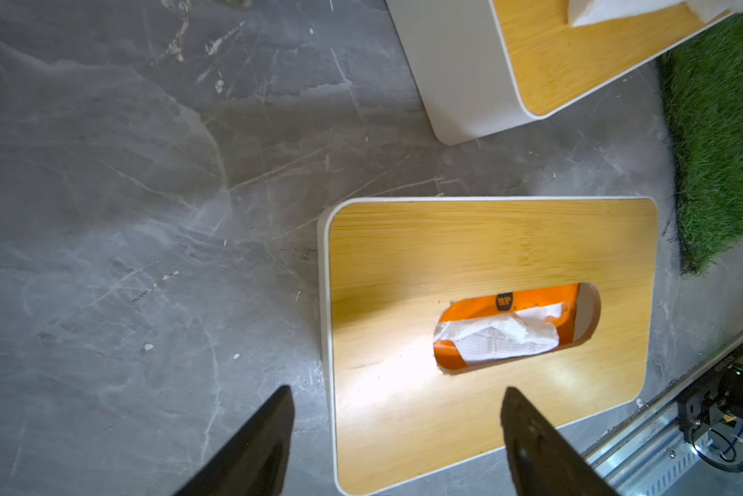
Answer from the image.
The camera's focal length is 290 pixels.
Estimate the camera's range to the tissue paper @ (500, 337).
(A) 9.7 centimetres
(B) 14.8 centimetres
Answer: (B)
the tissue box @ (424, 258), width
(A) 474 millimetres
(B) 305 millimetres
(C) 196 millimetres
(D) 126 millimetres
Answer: (D)
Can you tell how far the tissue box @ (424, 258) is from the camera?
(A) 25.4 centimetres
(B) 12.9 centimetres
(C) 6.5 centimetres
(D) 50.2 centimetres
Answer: (B)
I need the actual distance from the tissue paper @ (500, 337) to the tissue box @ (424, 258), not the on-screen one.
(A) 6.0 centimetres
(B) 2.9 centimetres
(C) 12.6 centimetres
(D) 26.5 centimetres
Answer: (A)
